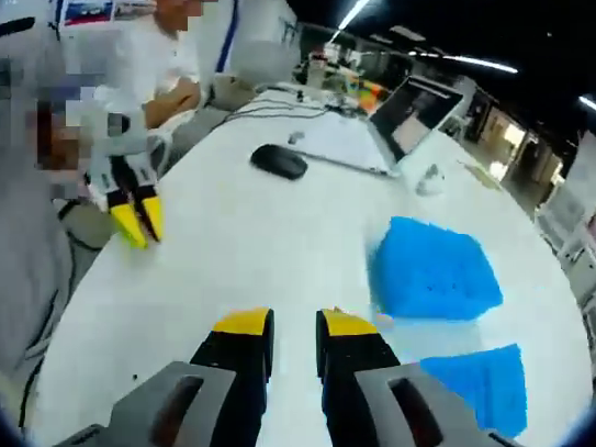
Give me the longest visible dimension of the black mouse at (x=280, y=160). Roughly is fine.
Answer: 95mm
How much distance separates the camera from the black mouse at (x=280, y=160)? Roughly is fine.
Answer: 379mm
